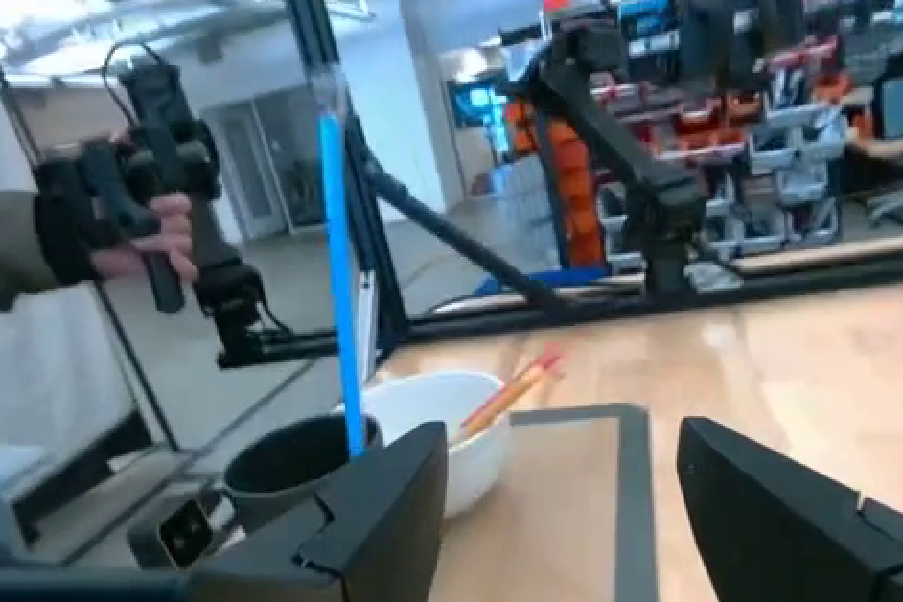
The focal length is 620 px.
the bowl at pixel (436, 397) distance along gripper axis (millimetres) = 369
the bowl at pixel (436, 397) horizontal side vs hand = left
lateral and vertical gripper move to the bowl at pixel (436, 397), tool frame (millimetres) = 64 left / 172 down
